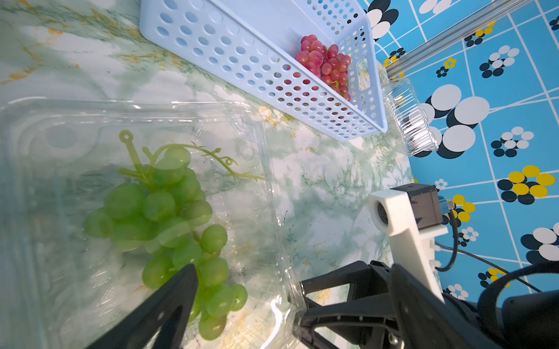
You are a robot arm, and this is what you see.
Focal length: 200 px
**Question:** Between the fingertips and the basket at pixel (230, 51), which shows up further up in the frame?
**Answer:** the basket at pixel (230, 51)

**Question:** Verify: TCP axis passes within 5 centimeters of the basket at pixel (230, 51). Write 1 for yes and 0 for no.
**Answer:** 0

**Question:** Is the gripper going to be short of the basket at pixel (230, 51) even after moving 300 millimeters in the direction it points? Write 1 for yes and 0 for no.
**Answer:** 0

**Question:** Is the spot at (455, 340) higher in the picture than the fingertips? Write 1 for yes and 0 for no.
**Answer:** 0

